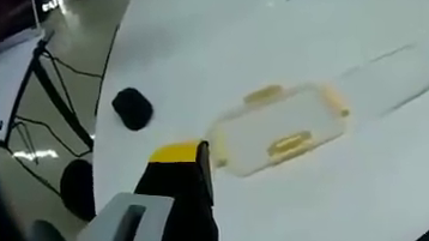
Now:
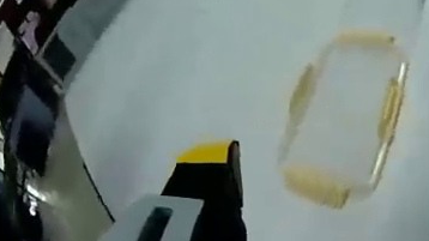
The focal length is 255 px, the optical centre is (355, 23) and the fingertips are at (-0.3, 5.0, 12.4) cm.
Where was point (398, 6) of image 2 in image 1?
[378, 96]
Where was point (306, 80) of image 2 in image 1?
[268, 93]
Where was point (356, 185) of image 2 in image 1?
[236, 165]
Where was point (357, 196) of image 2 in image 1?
[231, 172]
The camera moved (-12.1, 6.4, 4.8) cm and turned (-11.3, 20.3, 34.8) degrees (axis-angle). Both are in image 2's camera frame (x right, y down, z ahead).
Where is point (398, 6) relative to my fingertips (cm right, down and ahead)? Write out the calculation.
Match in image 1: (378, 96)
Lens distortion: small
Corrected for the turn = (378, 96) rotated by (11.3, -20.3, -34.8) degrees = (315, 48)
Parallax in x = 315 - 398 = -83 px
Pixels from centre = 315 - 355 = -40 px
Depth = (focal length * move right - pixels from centre * move ahead) / parallax = (255 * (-12.1) - (-40) * 4.8) / (-83) = (-3085.5 - (-192)) / (-83) = -2893.5 / (-83) = 34.9 cm
Right of the camera = (x - centre x) * depth / focal length = (398 - 355) * 34.9 / 255 = 5.9 cm
Down from the camera = (y - centre y) * depth / focal length = (6 - 23) * 34.9 / 255 = -2.3 cm
From the fingertips = (right, down, depth) - fingertips = (5.9, -2.3, 34.9) - (-0.3, 5.0, 12.4) = (6.2, -7.3, 22.5) cm
Between the fingers? no
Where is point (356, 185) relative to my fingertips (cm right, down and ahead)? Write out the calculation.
Match in image 1: (236, 165)
Lens distortion: large, but it has little effect on this depth
Corrected for the turn = (236, 165) rotated by (11.3, -20.3, -34.8) degrees = (236, 195)
Parallax in x = 236 - 356 = -120 px
Pixels from centre = 236 - 355 = -119 px
Depth = (focal length * move right - pixels from centre * move ahead) / parallax = (255 * (-12.1) - (-119) * 4.8) / (-120) = (-3085.5 - (-571.2)) / (-120) = -2514.3 / (-120) = 21.0 cm
Right of the camera ≈ 0.1 cm
Down from the camera ≈ 15.6 cm
From the fingertips = (right, down, depth) - fingertips = (0.1, 15.6, 21.0) - (-0.3, 5.0, 12.4) = (0.4, 10.6, 8.6) cm
Between the fingers? no
